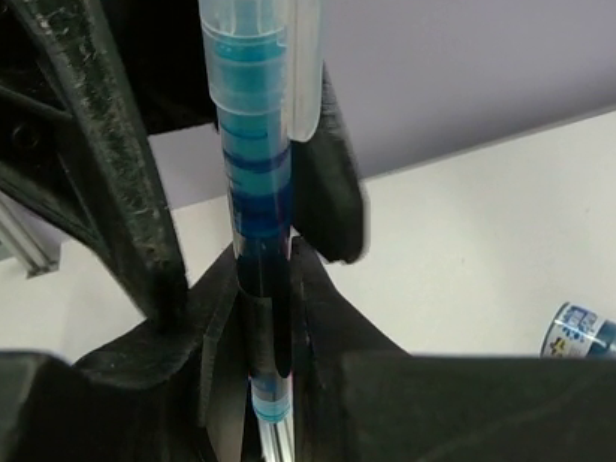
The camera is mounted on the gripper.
Which of these two is further from the camera: point (468, 175), point (126, 124)? Answer in a sentence.
Point (468, 175) is farther.

Point (373, 238) or point (99, 60): which one is farther away from the camera? Answer in a sentence.
It's point (373, 238).

Judging from the image, how far is point (56, 286) from point (468, 175)? Tell me briefly.
roughly 23.4 inches

Depth estimate for point (565, 207), please. Answer in a sentence.
The camera is 29.1 inches from point (565, 207).

